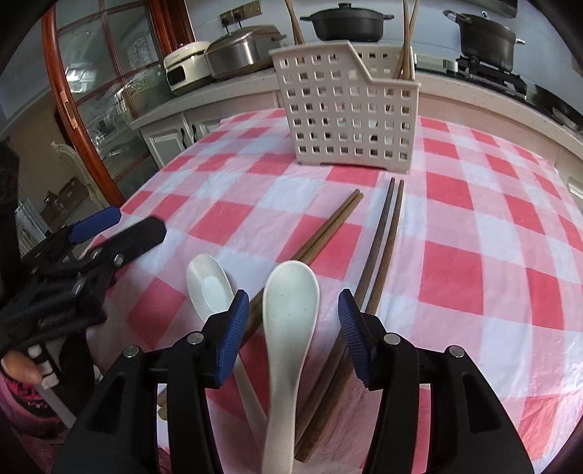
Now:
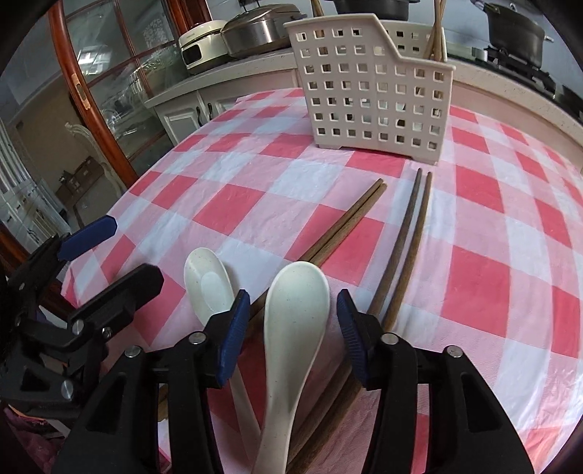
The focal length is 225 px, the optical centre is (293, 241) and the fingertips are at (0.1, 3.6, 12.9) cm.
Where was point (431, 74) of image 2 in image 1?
[399, 92]
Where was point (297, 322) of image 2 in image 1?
[292, 314]
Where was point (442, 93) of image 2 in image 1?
[410, 108]
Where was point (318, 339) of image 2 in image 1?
[311, 328]
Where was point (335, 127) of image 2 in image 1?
[314, 145]
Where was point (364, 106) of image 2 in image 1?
[340, 125]
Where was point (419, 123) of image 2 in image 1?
[390, 137]
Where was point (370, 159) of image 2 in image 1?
[347, 172]
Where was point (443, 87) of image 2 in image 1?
[411, 103]
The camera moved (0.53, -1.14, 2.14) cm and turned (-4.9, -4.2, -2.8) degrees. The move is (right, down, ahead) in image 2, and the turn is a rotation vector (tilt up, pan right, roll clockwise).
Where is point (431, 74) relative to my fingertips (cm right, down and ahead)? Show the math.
In image 1: (399, 92)
Lens distortion: too large to triangulate
Depth by eye ≈ 12.0 cm
Right of the camera ≈ 11.5 cm
Down from the camera ≈ -13.8 cm
From the fingertips = (right, down, depth) − fingertips = (11.5, -13.8, 12.0) − (0.1, 3.6, 12.9) = (11.4, -17.4, -0.9) cm
Between the fingers? no
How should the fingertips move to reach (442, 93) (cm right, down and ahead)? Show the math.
In image 1: (410, 108)
Lens distortion: too large to triangulate
Depth by eye ≈ 12.8 cm
Right of the camera ≈ 12.7 cm
Down from the camera ≈ -12.6 cm
From the fingertips = (right, down, depth) − fingertips = (12.7, -12.6, 12.8) − (0.1, 3.6, 12.9) = (12.6, -16.2, -0.1) cm
Between the fingers? no
